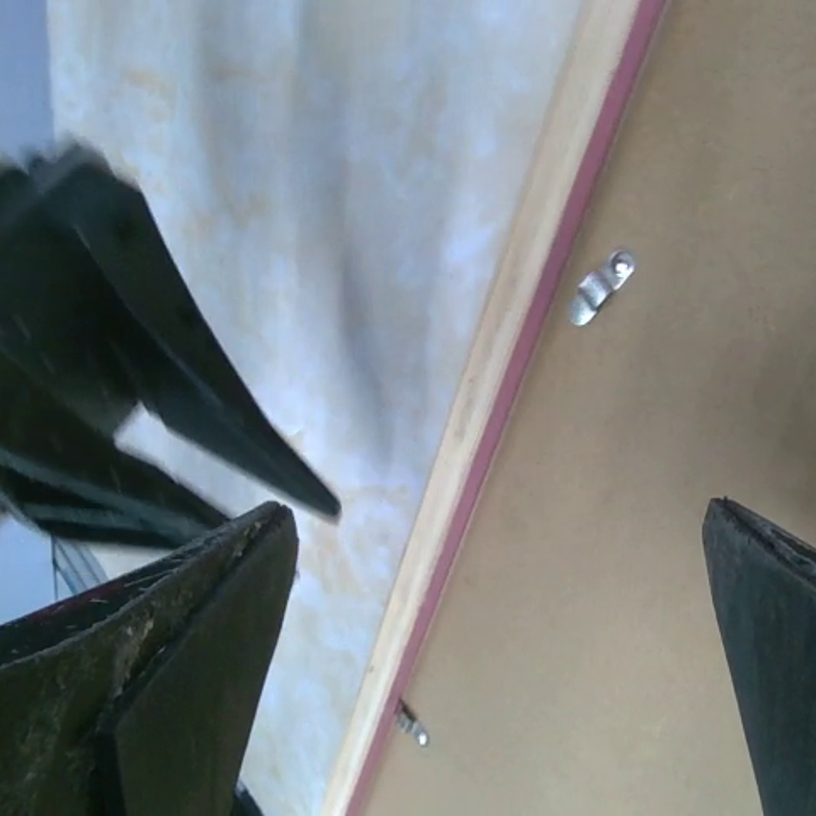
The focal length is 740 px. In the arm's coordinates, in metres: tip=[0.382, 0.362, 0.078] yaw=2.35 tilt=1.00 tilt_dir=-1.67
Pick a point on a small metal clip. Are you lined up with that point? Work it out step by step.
Small metal clip: pixel (606, 279)
Spot straight below the gripper: (661, 467)
Gap right in the image ≈ -0.017 m
Gap up in the image ≈ 0.048 m
Image right, in the arm's axes = (cos(yaw), sin(yaw)) = (cos(2.35), sin(2.35)) = (-0.703, 0.711)
Image up, in the arm's axes = (-sin(yaw), cos(yaw)) = (-0.711, -0.703)
Move = gap right * image right + gap up * image up = -0.017 * (-0.703, 0.711) + 0.048 * (-0.711, -0.703) = (-0.022, -0.046) m
Goal = tip + move = (0.382, 0.362) + (-0.022, -0.046) = (0.360, 0.316) m
Distance to move = sqrt((-0.022)^2 + (-0.046)^2) = 0.051 m
Lined up (within 0.02 m)? 0.051 >= 0.02, so no
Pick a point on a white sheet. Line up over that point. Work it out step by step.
White sheet: pixel (315, 123)
Spot straight below the gripper: (661, 467)
Gap right in the image ≈ -0.153 m
Gap up in the image ≈ 0.107 m
Image right, in the arm's axes = (cos(yaw), sin(yaw)) = (cos(2.35), sin(2.35)) = (-0.703, 0.711)
Image up, in the arm's axes = (-sin(yaw), cos(yaw)) = (-0.711, -0.703)
Move = gap right * image right + gap up * image up = -0.153 * (-0.703, 0.711) + 0.107 * (-0.711, -0.703) = (0.031, -0.184) m
Goal = tip + move = (0.382, 0.362) + (0.031, -0.184) = (0.413, 0.178) m
Distance to move = sqrt(0.031^2 + (-0.184)^2) = 0.187 m
Lined up to begin with (within 0.02 m)? 0.187 >= 0.02, so no
